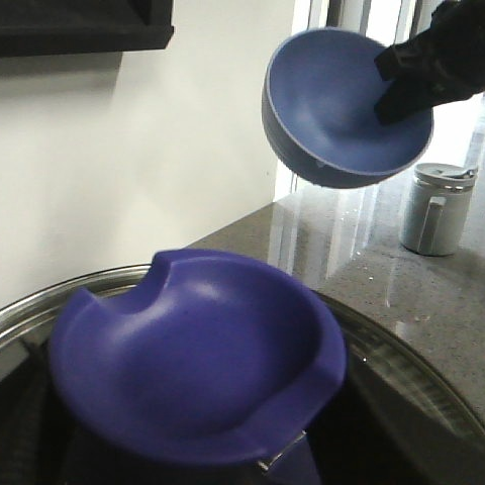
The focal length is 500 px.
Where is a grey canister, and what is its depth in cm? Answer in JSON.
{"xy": [442, 189], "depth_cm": 72.0}
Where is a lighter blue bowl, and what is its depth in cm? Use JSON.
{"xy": [322, 86], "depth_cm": 44.4}
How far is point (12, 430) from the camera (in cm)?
6.8
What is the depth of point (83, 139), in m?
0.539
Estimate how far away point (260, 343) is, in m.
0.098
